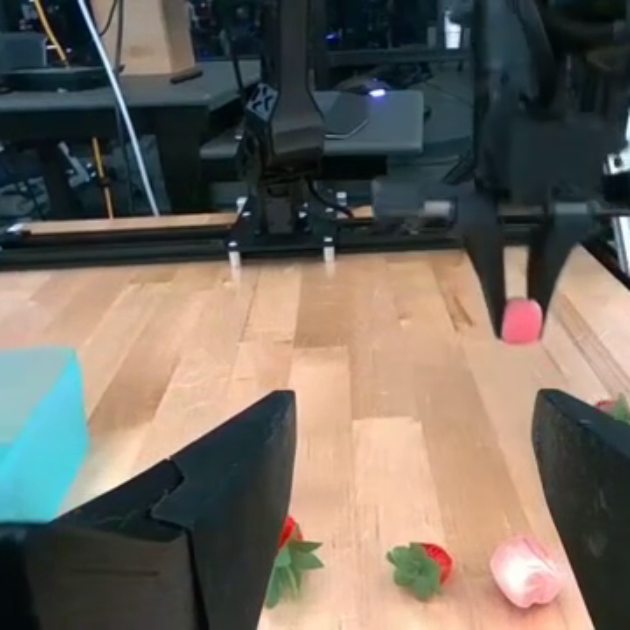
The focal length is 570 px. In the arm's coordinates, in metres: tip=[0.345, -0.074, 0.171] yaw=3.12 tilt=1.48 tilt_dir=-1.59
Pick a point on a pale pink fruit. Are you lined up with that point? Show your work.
Pale pink fruit: pixel (531, 576)
Spot straight below the gripper: below the picture
Error right in the picture ~ 0.061 m
Error up in the picture ~ 0.090 m
Picture right, in the arm's axes = (cos(yaw), sin(yaw)) = (cos(3.12), sin(3.12)) = (-1.000, 0.022)
Picture up, in the arm's axes = (-sin(yaw), cos(yaw)) = (-0.022, -1.000)
Move = error right * picture right + error up * picture up = 0.061 * (-1.000, 0.022) + 0.090 * (-0.022, -1.000) = (-0.063, -0.089) m
Goal = tip + move = (0.345, -0.074) + (-0.063, -0.089) = (0.282, -0.163) m
Length of the move = sqrt((-0.063)**2 + (-0.089)**2) = 0.109 m
Lined up (within 0.02 m)? 0.109 >= 0.02, so no
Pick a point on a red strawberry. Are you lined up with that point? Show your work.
Red strawberry: pixel (422, 562)
Spot straight below the gripper: below the picture
Error right in the picture ~ 0.013 m
Error up in the picture ~ 0.101 m
Picture right, in the arm's axes = (cos(yaw), sin(yaw)) = (cos(3.12), sin(3.12)) = (-1.000, 0.022)
Picture up, in the arm's axes = (-sin(yaw), cos(yaw)) = (-0.022, -1.000)
Move = error right * picture right + error up * picture up = 0.013 * (-1.000, 0.022) + 0.101 * (-0.022, -1.000) = (-0.015, -0.101) m
Goal = tip + move = (0.345, -0.074) + (-0.015, -0.101) = (0.330, -0.175) m
Length of the move = sqrt((-0.015)**2 + (-0.101)**2) = 0.102 m
Lined up (within 0.02 m)? 0.102 >= 0.02, so no
